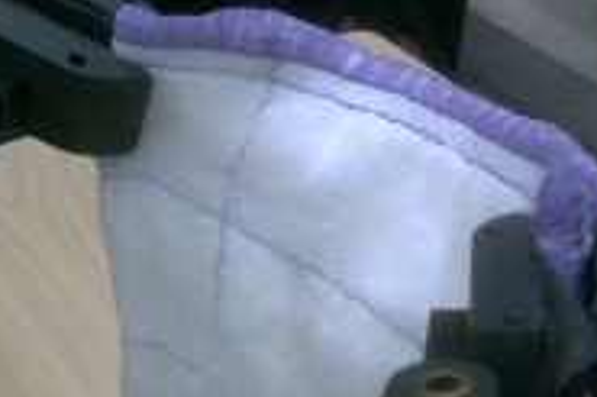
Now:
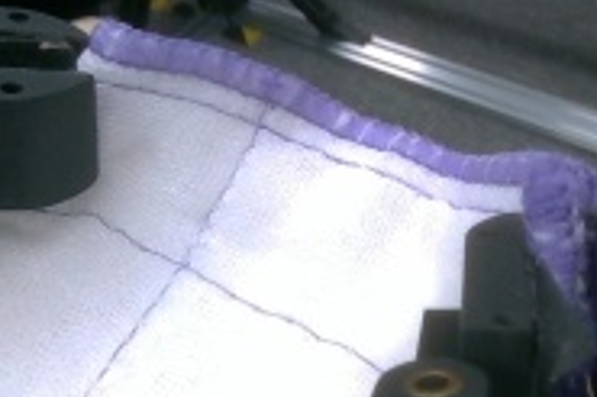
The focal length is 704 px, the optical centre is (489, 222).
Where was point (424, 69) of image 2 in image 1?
hidden
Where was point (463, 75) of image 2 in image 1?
hidden
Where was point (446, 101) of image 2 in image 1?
hidden
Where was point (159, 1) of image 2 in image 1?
hidden
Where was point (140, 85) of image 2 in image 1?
moved
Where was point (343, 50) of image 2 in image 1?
hidden
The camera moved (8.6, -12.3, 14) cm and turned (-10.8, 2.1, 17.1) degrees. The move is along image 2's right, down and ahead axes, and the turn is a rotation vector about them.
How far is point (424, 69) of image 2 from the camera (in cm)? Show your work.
Match in image 1: hidden, so can't triangulate
Estimated depth ≈ 138.3 cm
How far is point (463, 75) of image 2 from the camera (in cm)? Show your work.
Match in image 1: hidden, so can't triangulate
Estimated depth ≈ 136.5 cm
